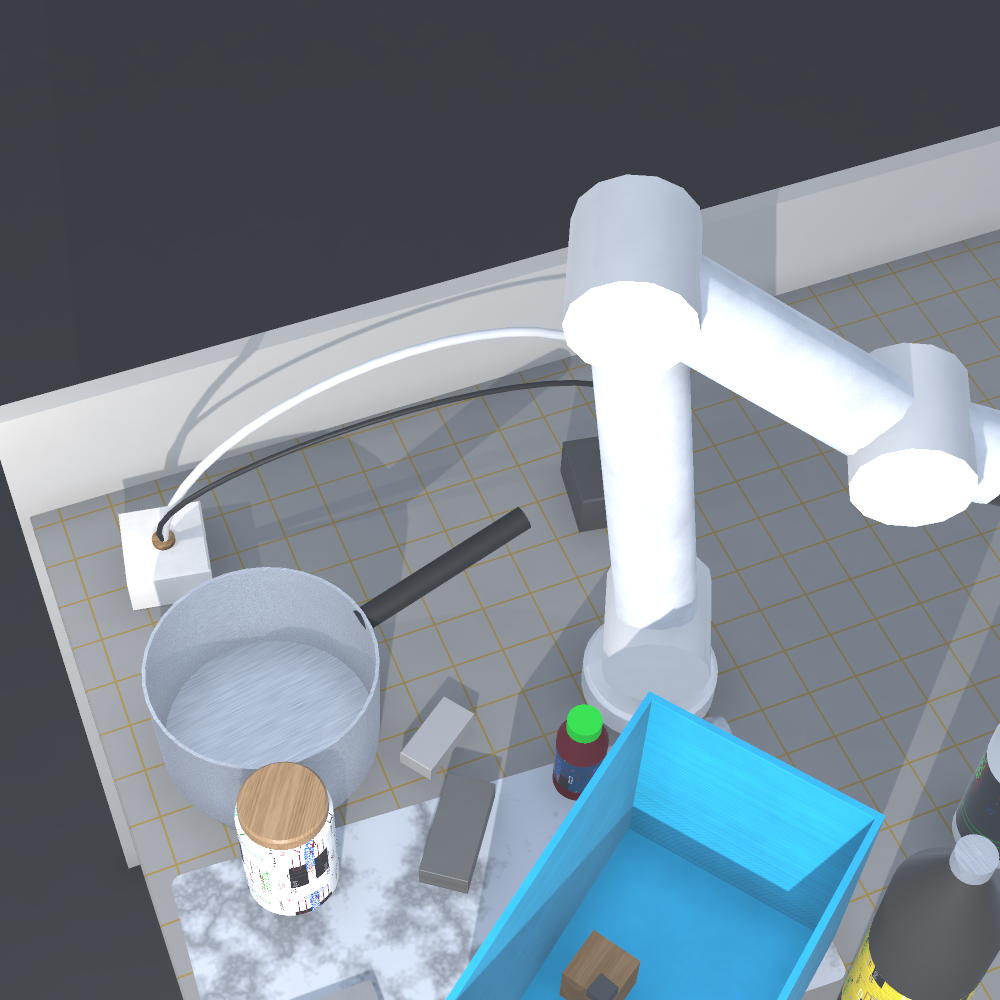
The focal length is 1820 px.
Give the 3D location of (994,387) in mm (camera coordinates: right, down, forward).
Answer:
(515, -117, 1892)

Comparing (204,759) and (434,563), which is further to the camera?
(434,563)

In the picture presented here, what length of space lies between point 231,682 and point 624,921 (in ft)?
1.36

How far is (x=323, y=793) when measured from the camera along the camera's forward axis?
4.721ft

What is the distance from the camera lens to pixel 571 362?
189.8 cm

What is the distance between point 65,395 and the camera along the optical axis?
1667mm

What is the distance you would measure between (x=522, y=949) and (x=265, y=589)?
41.4cm

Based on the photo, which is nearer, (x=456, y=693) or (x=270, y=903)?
(x=270, y=903)

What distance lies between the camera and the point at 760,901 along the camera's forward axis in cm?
153.5

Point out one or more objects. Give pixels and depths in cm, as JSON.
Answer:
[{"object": "pot", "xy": [280, 674], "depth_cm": 165.6}, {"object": "block", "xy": [437, 737], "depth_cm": 160.4}]

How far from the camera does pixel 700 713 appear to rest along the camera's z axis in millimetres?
1623

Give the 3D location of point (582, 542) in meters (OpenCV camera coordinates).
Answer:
(0.080, 0.041, 1.759)

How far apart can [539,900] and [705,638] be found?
0.30 meters

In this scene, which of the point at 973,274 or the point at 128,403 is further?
the point at 973,274

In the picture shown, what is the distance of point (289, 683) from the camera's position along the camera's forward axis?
5.415 feet

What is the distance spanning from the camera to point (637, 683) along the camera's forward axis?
1.57 meters

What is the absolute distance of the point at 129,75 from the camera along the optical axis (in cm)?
331.2

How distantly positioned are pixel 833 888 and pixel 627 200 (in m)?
0.59
